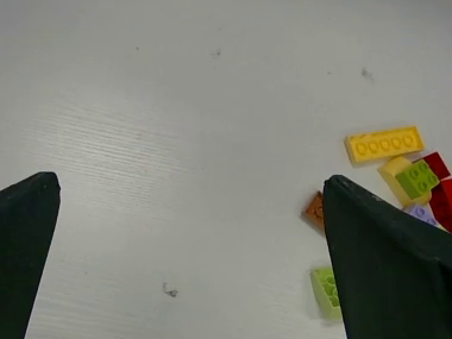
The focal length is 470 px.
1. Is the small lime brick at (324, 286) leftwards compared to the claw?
No
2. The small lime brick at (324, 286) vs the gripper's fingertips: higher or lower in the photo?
Lower.
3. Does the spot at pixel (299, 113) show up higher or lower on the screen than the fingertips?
Higher.
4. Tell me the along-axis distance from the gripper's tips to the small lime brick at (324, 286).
About 9.2 cm.
